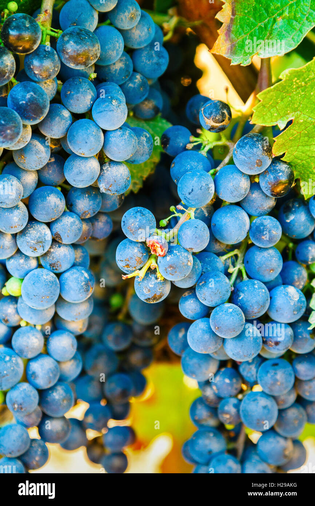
[request] I want to know how far the blue grape seen at [78, 47] is from the camera. Report lengths in centimetres.
[reply] 20.2
[request] what depth is the green grape leaf seen at [155, 155] at
Report lengths in centimetres.
[reply] 25.4
[request] Please report the distance between the lens and the grape stem seen at [239, 262]. Report lengths in centimetres.
[reply] 23.0
